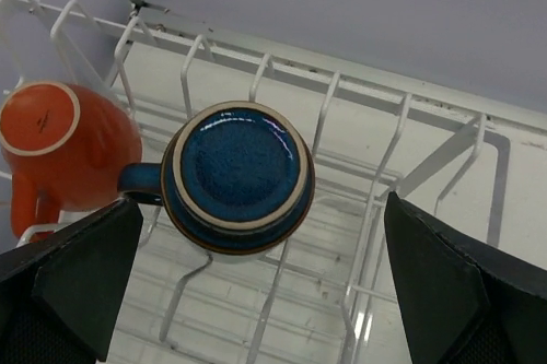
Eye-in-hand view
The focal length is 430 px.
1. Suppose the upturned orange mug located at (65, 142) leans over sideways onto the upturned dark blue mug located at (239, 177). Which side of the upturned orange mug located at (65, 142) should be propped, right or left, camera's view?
right
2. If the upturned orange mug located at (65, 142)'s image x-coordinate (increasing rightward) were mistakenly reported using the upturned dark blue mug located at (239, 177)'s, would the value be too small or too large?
too large
